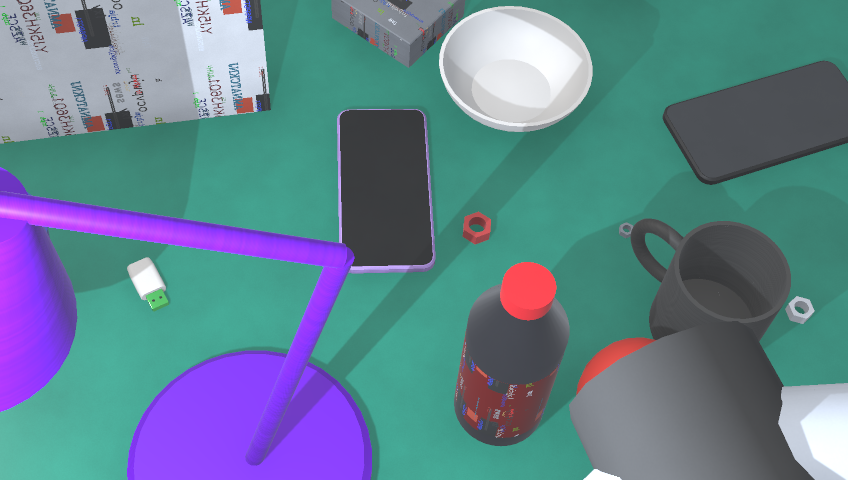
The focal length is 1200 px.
Relative to the camera, the mug at [714, 276] sits at a depth of 852 millimeters.
The spot at [817, 97] sits 945 millimeters from the camera.
Measured point to point, the spot at [799, 122] and the bowl at [515, 68] are 224 millimeters apart.
